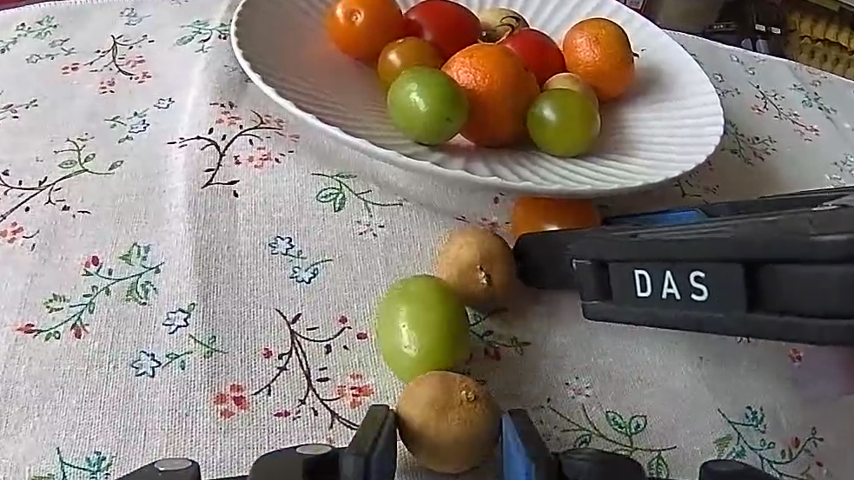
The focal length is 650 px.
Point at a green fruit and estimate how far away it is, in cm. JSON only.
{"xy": [422, 327], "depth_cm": 16.9}
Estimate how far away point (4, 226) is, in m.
0.19
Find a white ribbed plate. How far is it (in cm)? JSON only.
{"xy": [666, 141], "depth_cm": 23.2}
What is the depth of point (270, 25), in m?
0.24
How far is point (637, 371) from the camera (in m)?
0.19
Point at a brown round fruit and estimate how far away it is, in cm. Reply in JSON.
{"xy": [448, 420], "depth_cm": 14.0}
